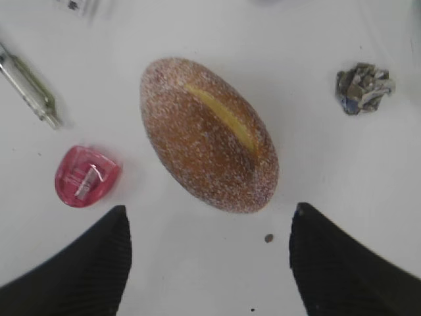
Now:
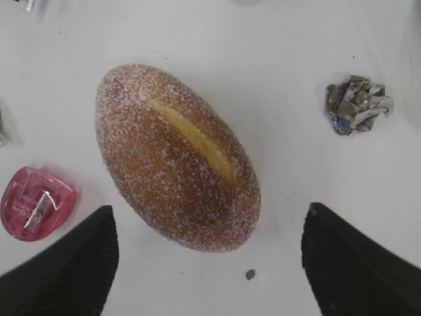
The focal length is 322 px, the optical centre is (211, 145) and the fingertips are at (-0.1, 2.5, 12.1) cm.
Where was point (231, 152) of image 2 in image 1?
[254, 125]
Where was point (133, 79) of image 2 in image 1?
[171, 69]
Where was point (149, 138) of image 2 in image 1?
[187, 115]
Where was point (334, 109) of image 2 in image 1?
[343, 92]
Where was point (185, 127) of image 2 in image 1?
[216, 106]
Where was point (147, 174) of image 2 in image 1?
[184, 143]
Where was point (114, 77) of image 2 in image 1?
[155, 68]
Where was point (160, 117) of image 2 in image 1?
[195, 98]
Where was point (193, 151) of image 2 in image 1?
[222, 125]
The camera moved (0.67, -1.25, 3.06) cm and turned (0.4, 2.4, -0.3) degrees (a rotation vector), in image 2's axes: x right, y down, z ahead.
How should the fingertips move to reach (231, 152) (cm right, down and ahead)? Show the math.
Match in image 1: (254, 125)
Lens distortion: small
Without the rotation = (254, 125) rotated by (-0.4, -2.4, 0.3) degrees = (240, 128)
Shift in y = 128 - 152 = -24 px
Pixels from centre = 128 - 145 = -17 px
Depth = (focal length × move down - pixels from centre × move ahead) / shift = (322 × (-1.25) - (-17) × 3.06) / (-24) = (-402.5 - (-52.02)) / (-24) = -350.48 / (-24) = 14.6 cm
Right of the camera = (x - centre x) × depth / focal length = (231 - 211) × 14.6 / 322 = 0.9 cm
Down from the camera = (y - centre y) × depth / focal length = (152 - 145) × 14.6 / 322 = 0.3 cm
From the fingertips = (right, down, depth) - fingertips = (0.9, 0.3, 14.6) - (-0.1, 2.5, 12.1) = (1.0, -2.2, 2.5) cm
Between the fingers? no
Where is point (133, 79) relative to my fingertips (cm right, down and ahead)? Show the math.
Match in image 1: (171, 69)
Lens distortion: small
Without the rotation = (171, 69) rotated by (-0.4, -2.4, 0.3) degrees = (158, 71)
Shift in x = 158 - 133 = 25 px
Pixels from centre = 158 - 211 = -53 px
Depth = (focal length × move right - pixels from centre × move ahead) / shift = (322 × 0.67 - (-53) × 3.06) / 25 = (215.74 - (-162.18)) / 25 = 377.92 / 25 = 15.1 cm
Right of the camera = (x - centre x) × depth / focal length = (133 - 211) × 15.1 / 322 = -3.7 cm
Down from the camera = (y - centre y) × depth / focal length = (79 - 145) × 15.1 / 322 = -3.1 cm
From the fingertips = (right, down, depth) - fingertips = (-3.7, -3.1, 15.1) - (-0.1, 2.5, 12.1) = (-3.6, -5.6, 3.0) cm
Between the fingers? no
